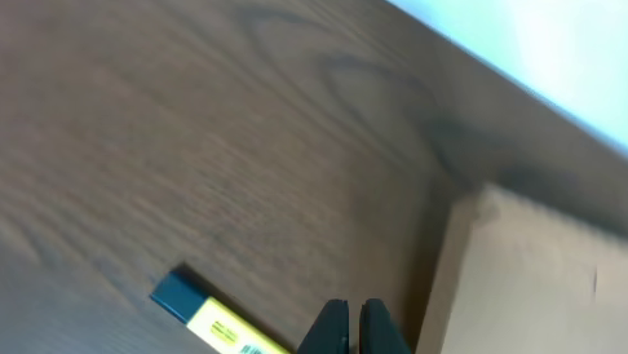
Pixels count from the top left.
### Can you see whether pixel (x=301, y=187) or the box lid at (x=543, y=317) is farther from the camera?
Pixel (x=301, y=187)

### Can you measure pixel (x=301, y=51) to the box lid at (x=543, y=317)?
Roughly 0.287 metres

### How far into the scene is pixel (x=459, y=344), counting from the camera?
Roughly 0.239 metres

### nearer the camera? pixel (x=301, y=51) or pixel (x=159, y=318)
Pixel (x=159, y=318)

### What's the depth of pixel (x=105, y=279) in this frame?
Roughly 0.308 metres

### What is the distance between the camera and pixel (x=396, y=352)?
Roughly 0.068 metres

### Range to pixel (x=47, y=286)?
Roughly 0.301 metres

